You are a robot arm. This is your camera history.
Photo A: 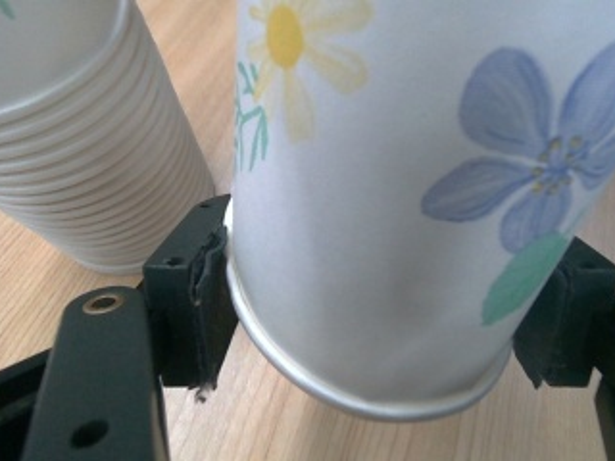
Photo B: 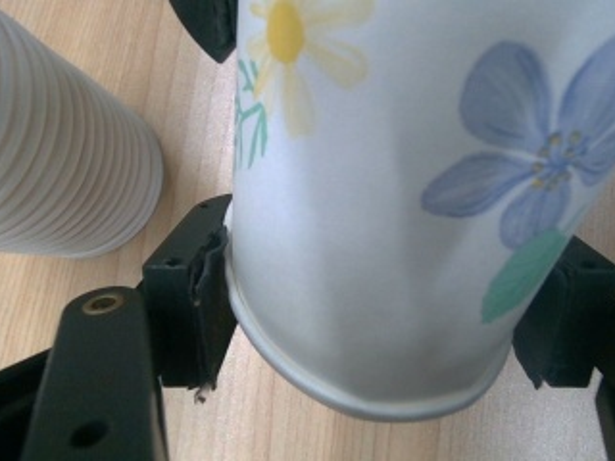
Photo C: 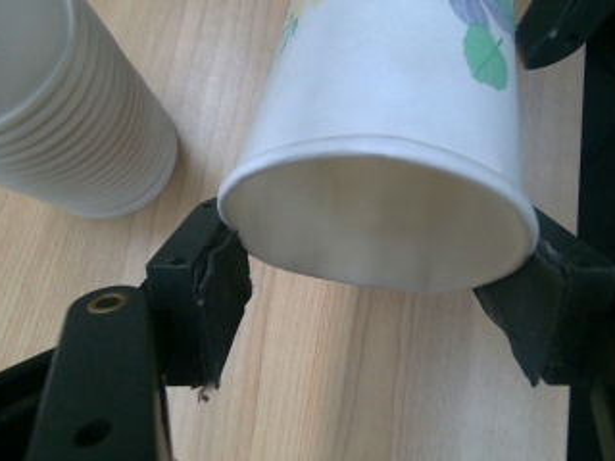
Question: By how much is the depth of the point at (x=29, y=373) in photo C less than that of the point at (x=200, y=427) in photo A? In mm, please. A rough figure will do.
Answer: 90

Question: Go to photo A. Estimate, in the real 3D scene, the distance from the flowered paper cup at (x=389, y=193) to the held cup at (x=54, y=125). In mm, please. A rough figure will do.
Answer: 94

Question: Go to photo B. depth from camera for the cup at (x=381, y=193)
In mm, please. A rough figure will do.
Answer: 50

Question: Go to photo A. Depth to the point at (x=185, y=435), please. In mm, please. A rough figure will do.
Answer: 159

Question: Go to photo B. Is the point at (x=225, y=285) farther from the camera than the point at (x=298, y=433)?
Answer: no

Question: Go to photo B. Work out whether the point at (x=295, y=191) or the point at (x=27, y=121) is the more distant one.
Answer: point at (x=27, y=121)

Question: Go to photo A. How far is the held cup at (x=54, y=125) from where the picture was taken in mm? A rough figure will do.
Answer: 106

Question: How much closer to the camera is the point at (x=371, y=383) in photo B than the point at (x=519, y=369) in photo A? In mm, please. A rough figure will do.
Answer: 91

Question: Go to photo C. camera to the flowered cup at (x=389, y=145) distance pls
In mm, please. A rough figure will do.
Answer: 62

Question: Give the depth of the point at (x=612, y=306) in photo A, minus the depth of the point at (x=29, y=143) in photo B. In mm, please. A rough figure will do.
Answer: -46

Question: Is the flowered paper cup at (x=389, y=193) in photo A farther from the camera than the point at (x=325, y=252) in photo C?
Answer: no

